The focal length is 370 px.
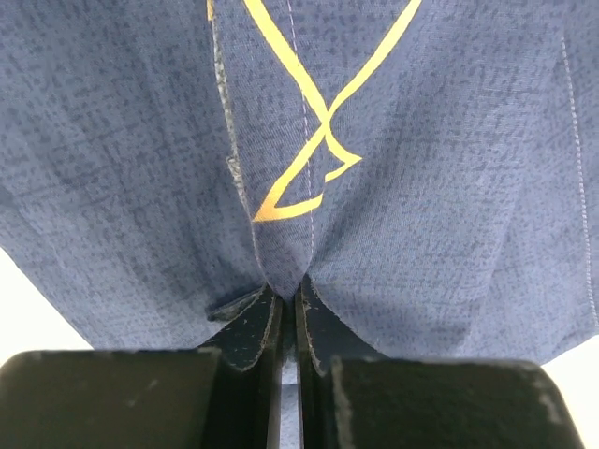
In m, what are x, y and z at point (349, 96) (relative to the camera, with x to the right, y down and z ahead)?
(0.015, -0.039, 0.109)

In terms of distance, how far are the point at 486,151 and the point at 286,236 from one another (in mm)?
76

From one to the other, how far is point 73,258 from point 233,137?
70 millimetres

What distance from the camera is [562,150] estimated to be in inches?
5.49

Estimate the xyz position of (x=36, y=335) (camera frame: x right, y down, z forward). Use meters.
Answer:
(-0.106, 0.043, 0.146)

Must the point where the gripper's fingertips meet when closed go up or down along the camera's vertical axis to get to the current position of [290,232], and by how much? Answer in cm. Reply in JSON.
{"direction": "up", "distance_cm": 1.9}

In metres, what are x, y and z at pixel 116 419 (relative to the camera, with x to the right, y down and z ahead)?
(-0.015, 0.016, 0.030)

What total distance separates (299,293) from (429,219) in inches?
2.31

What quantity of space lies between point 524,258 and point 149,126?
160mm

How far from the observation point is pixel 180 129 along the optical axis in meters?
0.12

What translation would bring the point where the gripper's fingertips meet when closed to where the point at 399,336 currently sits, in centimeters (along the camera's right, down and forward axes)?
(4.8, 2.9, 1.5)

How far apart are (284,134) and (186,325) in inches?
3.38

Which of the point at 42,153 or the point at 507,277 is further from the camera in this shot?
the point at 507,277

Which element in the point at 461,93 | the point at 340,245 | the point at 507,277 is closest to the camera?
the point at 461,93

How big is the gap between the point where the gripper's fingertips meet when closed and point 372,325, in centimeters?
4.3

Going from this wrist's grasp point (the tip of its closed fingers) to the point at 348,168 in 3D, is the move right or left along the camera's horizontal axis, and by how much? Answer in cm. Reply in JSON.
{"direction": "right", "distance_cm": 2.0}

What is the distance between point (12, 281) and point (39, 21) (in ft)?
0.30

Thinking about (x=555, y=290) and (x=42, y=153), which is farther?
(x=555, y=290)

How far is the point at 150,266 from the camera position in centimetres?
13.0

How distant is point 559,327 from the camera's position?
7.41 inches

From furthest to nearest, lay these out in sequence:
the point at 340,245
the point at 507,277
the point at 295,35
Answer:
the point at 507,277
the point at 340,245
the point at 295,35

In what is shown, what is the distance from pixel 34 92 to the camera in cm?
10.2

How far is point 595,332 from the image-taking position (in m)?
0.20

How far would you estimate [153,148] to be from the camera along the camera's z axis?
0.12 meters

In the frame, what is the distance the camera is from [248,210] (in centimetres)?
11.7

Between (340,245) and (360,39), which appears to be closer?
(360,39)

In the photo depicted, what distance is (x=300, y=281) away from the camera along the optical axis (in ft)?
0.42
